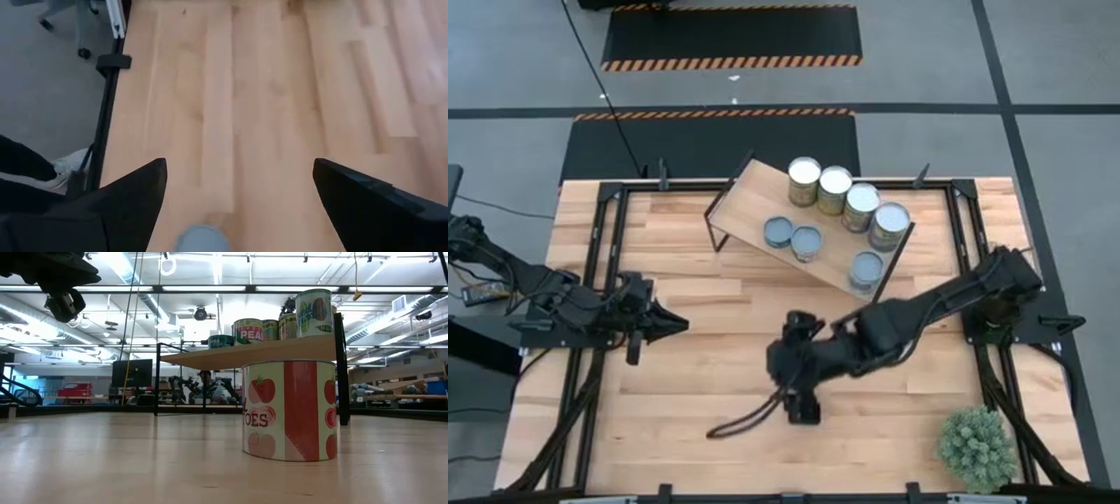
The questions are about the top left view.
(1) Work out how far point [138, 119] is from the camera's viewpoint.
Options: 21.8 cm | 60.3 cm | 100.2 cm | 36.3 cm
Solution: 36.3 cm
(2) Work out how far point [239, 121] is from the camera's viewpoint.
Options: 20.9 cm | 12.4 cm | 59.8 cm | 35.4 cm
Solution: 35.4 cm
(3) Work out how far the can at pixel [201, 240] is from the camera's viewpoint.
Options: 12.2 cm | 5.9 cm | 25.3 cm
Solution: 25.3 cm
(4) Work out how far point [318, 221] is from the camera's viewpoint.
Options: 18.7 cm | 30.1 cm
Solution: 30.1 cm
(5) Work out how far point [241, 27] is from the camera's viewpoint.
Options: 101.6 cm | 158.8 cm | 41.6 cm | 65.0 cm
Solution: 41.6 cm
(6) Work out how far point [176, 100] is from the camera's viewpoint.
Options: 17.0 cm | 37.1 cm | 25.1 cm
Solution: 37.1 cm
